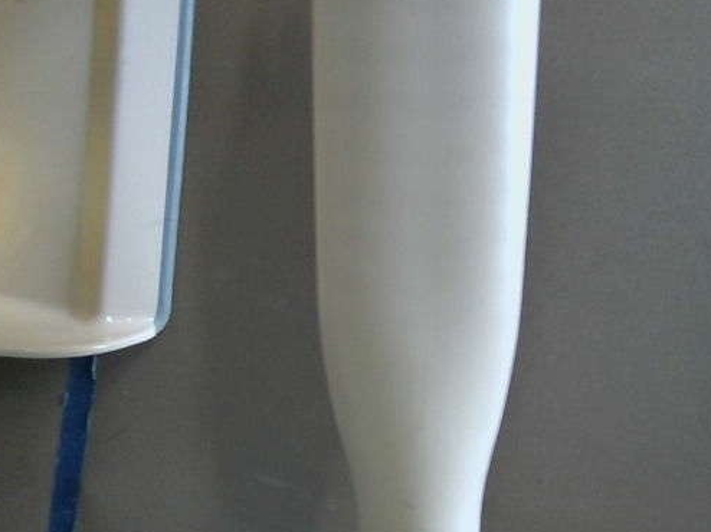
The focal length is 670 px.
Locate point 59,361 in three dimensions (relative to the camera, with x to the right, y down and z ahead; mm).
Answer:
(-105, 34, 234)

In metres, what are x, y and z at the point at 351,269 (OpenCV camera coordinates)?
(-0.001, 0.001, 0.122)

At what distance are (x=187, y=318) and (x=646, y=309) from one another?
160mm

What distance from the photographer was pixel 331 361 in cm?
12.6

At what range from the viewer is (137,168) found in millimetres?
228

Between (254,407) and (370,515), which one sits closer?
(370,515)

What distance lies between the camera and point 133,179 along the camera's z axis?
22.8 centimetres

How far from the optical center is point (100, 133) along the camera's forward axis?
22.6 cm

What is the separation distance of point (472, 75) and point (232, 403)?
0.156 m

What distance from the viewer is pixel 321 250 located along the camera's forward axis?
0.127 m

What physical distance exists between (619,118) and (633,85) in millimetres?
12

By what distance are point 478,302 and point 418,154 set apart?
0.093 feet

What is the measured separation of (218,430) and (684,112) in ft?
0.639

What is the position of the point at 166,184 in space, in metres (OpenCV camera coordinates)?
(-0.065, -0.028, 0.229)

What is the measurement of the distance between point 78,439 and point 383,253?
0.554 ft

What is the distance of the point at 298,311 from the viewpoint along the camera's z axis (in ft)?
0.763

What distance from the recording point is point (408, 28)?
118 mm

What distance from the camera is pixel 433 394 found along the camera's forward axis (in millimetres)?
118

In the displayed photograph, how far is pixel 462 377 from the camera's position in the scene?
0.390 feet

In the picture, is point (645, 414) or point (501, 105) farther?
point (645, 414)

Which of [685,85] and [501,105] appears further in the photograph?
[685,85]
